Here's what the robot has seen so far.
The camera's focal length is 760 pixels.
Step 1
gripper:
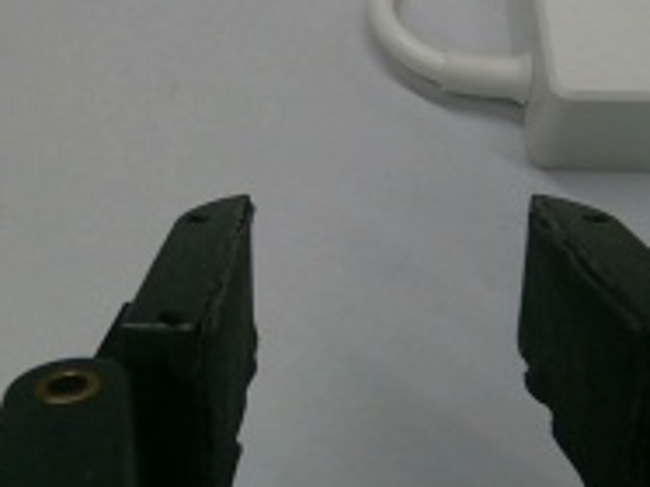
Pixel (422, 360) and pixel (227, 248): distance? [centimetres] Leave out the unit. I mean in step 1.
7.5
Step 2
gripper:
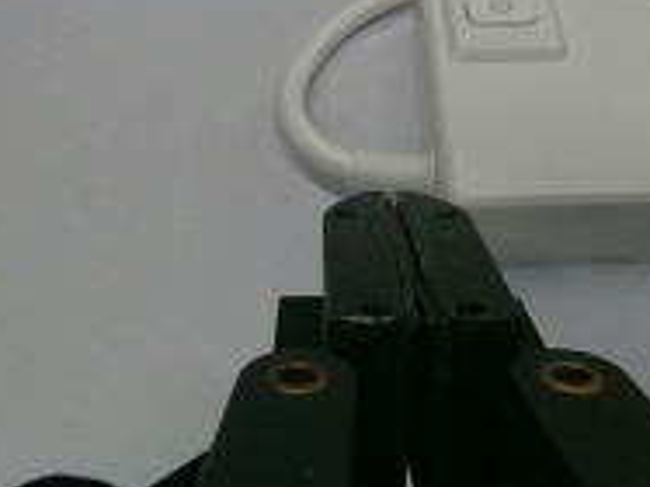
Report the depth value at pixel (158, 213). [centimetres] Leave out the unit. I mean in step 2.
19.4
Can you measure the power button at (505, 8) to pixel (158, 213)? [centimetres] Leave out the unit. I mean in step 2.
10.4
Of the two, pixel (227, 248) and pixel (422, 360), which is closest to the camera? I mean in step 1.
pixel (227, 248)
